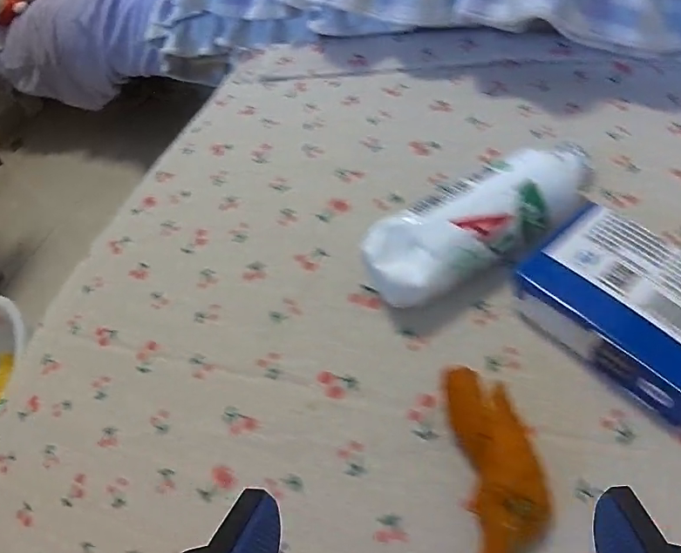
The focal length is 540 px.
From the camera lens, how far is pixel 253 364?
24.6 cm

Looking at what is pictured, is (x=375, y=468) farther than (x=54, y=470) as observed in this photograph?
No

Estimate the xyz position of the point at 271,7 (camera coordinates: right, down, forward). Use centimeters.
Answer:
(-7.1, -24.6, 44.6)

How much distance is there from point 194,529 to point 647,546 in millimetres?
182

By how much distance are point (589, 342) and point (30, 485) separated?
0.938 feet

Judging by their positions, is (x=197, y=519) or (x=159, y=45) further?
(x=159, y=45)

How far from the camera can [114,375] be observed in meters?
0.27

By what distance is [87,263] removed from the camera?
1.131 feet

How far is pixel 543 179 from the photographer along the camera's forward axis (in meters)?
0.23

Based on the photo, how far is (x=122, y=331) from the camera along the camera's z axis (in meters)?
0.29

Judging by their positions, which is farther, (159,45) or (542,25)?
(159,45)

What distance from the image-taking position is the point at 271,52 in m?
0.44

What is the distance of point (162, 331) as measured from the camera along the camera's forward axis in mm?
279

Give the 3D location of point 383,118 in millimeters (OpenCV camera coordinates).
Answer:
(25, -106, 346)

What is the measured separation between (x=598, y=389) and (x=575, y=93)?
21.5 centimetres

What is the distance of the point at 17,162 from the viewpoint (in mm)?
1430

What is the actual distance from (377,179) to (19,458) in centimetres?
26.1
